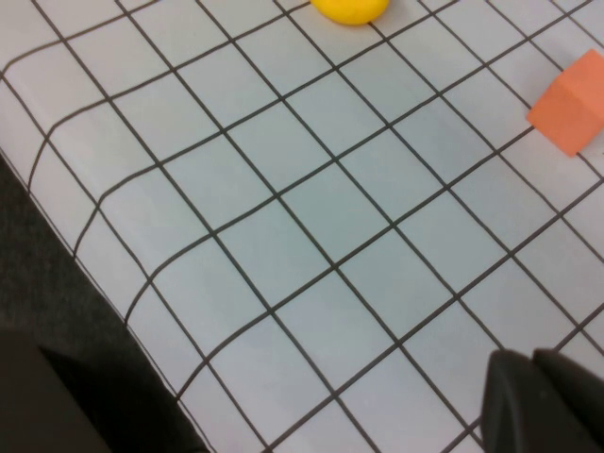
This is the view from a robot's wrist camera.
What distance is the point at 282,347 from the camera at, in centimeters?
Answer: 26.7
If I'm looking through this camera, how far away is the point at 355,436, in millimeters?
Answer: 256
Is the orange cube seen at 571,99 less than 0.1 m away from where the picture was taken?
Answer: no
